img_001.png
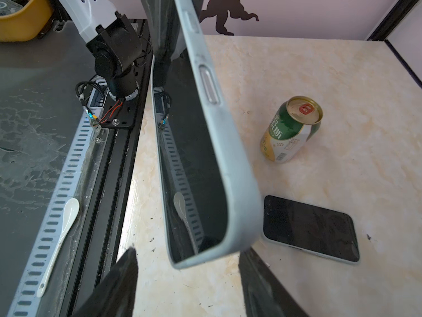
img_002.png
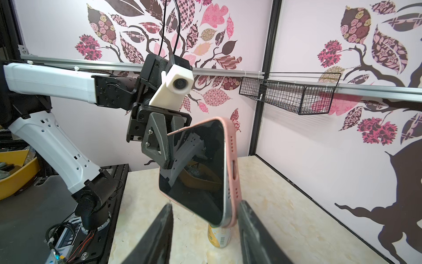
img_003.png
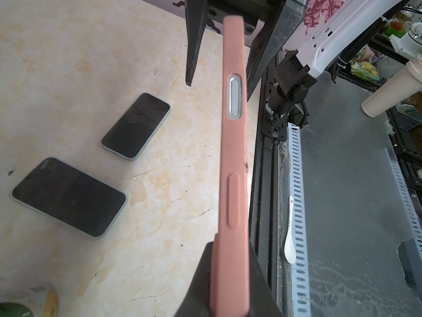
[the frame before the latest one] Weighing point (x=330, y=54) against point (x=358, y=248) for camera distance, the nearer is point (x=358, y=248).
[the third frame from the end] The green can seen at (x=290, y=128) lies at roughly 30.9 centimeters from the camera.
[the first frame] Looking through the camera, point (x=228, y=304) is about 28.2 centimeters away.
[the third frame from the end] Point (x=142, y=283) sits 27.5 centimeters from the camera.
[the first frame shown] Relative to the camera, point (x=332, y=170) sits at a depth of 40.6 centimeters.
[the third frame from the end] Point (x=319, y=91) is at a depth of 50.6 centimeters.
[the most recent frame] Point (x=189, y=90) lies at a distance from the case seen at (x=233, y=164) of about 43.5 centimeters.
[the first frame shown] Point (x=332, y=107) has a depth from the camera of 48.7 centimeters.
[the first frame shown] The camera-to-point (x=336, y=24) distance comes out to 65.3 centimeters.
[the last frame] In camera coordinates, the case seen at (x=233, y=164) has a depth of 6.7 centimeters.
